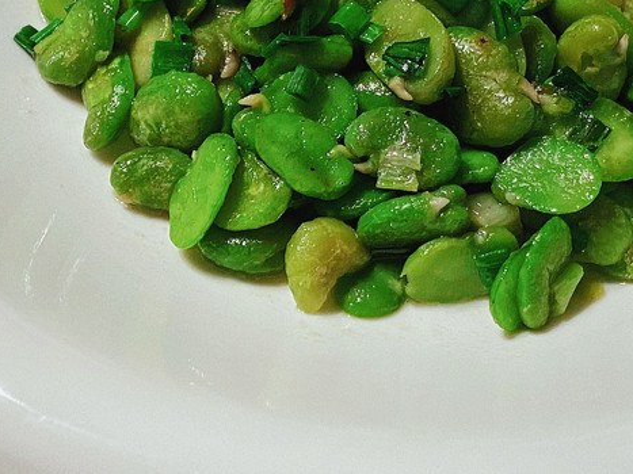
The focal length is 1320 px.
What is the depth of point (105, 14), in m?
0.260
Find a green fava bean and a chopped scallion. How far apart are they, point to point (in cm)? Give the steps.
Green fava bean: at (488, 91), depth ≈ 23.5 cm
Chopped scallion: at (286, 41), depth ≈ 24.2 cm
Gap across the image ≈ 3.7 cm
Depth gap = 24.2 - 23.5 = 0.7 cm
Total distance = √(gap across the image² + depth gap²) = √(3.7² + 0.7²) = 3.8 cm
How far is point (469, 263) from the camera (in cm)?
23.4
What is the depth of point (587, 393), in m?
0.208
